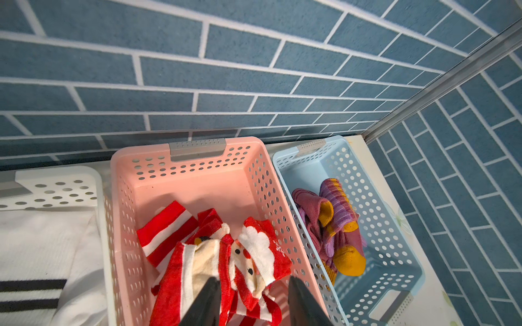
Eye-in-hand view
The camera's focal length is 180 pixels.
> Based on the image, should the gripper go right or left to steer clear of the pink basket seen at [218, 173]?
right
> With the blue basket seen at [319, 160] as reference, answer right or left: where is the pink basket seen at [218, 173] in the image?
left
